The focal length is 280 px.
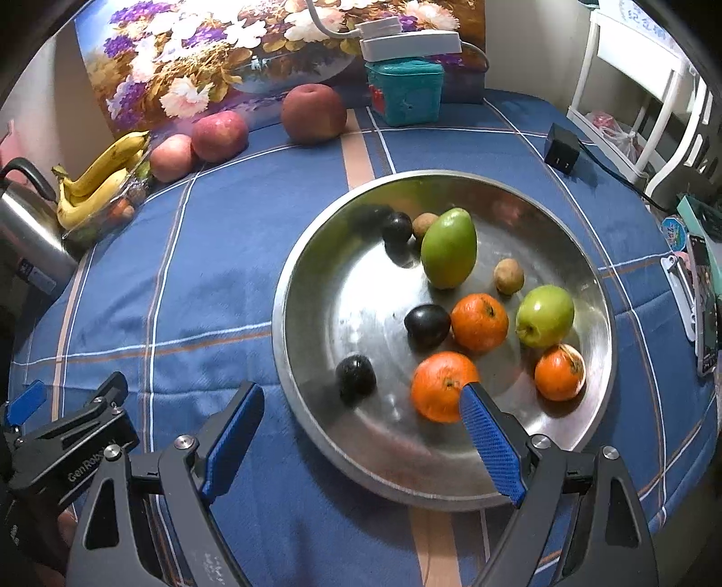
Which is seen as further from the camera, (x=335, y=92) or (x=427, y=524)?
(x=335, y=92)

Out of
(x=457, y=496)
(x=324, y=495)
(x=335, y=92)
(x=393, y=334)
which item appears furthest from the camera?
(x=335, y=92)

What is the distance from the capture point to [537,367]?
15.1 cm

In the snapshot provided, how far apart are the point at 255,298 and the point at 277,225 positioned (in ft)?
0.23

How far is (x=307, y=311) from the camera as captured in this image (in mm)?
175

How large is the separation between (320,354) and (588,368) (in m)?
0.19

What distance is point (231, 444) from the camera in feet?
0.25

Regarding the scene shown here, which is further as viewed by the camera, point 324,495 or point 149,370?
point 149,370

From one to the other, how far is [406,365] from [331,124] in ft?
0.86

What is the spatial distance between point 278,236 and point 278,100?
0.798 ft

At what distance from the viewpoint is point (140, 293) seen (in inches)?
8.66

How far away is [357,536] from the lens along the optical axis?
12.9 cm

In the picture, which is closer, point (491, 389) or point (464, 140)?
point (491, 389)

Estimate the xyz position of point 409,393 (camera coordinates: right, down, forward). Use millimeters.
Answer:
(31, 52, 166)

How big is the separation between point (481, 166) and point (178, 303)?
0.33 m

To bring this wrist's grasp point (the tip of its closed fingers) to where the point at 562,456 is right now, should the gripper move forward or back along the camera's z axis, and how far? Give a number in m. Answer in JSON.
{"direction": "back", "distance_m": 0.072}

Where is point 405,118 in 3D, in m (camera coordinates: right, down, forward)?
(0.056, -0.234, 0.277)

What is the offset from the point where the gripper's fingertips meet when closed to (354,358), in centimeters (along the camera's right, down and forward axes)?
(-0.4, -0.9, 2.8)

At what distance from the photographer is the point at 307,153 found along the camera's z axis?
0.892 feet

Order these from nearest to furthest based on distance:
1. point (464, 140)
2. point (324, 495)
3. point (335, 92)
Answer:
point (324, 495) < point (335, 92) < point (464, 140)

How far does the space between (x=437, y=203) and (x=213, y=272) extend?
199 mm

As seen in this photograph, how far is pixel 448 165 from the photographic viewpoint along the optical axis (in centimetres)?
24.6

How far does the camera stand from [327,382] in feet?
0.53

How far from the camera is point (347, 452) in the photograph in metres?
0.13

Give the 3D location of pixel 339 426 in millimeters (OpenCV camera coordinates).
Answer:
(-11, 64, 143)

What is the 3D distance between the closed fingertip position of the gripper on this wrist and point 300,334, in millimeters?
56

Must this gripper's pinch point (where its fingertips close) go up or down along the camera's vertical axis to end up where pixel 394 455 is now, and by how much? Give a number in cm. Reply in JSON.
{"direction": "down", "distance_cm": 4.6}
